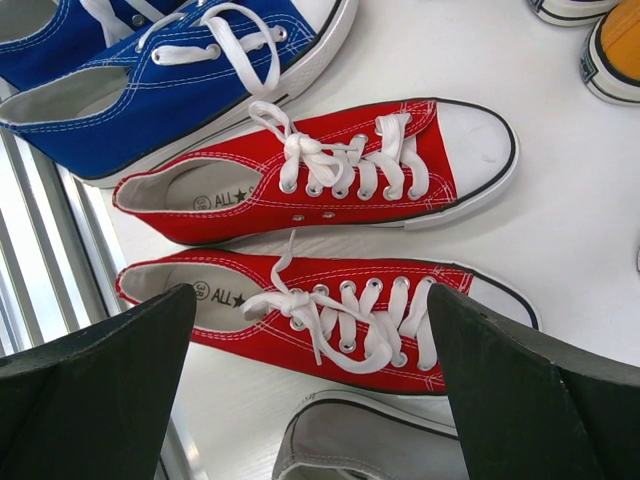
**need to line the fingers up with the red sneaker at (410, 164), which way, left or right?**
right

**Measured only along the gripper's pointing direction, how far away from the fingertips is the red sneaker at (410, 164) in cm?**
10.7 centimetres

